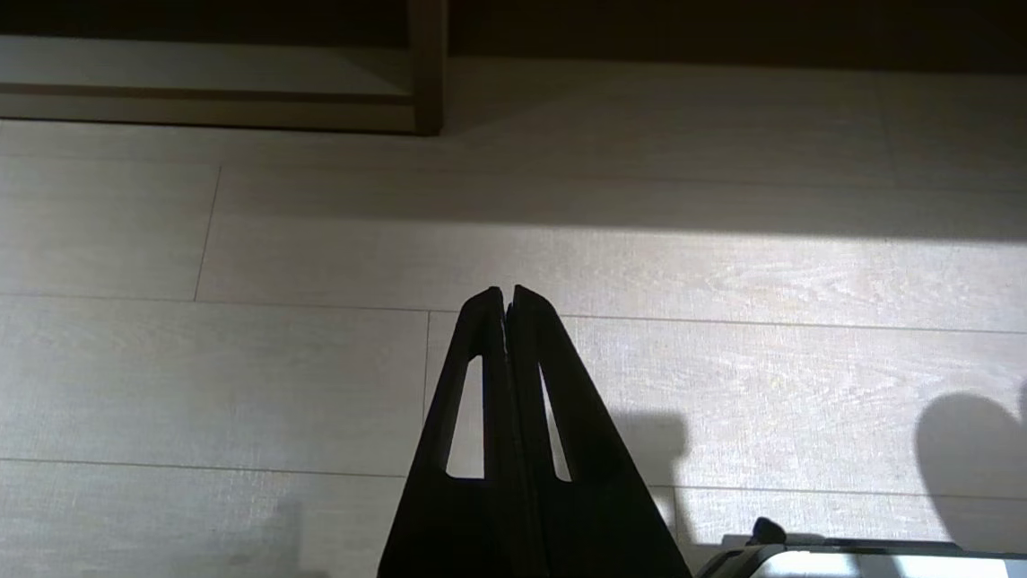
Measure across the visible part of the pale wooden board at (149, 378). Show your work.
True size ≈ 19.0 cm
Endpoints: (146, 462), (152, 301)
Size in pixels = sqrt((152 - 146)^2 + (462 - 301)^2) = 161 px
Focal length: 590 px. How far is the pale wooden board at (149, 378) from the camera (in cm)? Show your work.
Depth = focal length * true size / size in pixels = 590 * 19.0 / 161 = 69.6 cm
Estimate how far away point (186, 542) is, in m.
0.623
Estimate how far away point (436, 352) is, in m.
0.686
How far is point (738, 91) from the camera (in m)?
0.800
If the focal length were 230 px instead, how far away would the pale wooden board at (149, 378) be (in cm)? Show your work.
Depth = focal length * true size / size in pixels = 230 * 19.0 / 161 = 27.1 cm
